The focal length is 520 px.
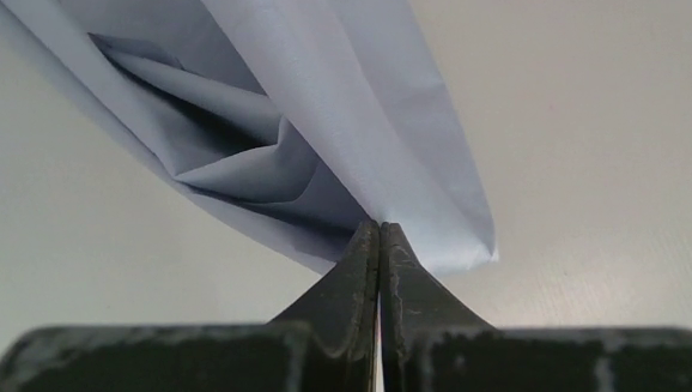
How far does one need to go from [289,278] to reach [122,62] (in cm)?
18.8

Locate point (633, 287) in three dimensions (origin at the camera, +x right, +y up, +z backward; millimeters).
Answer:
(233, -74, -401)

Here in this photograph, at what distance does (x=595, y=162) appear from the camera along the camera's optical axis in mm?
393

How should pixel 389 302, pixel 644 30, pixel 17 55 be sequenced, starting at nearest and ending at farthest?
pixel 389 302 < pixel 17 55 < pixel 644 30

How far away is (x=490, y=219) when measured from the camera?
0.386 m

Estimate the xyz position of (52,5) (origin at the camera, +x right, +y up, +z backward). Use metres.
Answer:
(-0.196, 0.127, -0.351)

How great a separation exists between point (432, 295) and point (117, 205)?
1.065 ft

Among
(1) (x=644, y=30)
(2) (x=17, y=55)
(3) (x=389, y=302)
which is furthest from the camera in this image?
(1) (x=644, y=30)

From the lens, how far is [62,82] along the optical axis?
0.358 m

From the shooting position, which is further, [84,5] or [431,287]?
[84,5]

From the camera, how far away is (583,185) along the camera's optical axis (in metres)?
0.393

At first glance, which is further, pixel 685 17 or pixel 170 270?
pixel 685 17

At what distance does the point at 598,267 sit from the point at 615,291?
0.083ft

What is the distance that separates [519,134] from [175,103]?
254mm

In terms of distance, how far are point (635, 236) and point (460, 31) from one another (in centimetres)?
21.6

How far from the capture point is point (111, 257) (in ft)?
1.201

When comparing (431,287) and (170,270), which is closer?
(431,287)

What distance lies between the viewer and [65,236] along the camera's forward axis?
1.191ft

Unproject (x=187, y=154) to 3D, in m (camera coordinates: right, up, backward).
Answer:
(-0.106, 0.028, -0.353)

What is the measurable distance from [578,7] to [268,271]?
313 millimetres

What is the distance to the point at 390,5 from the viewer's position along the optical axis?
0.371 m

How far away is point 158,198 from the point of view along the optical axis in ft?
1.203

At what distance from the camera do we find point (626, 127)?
1.293ft
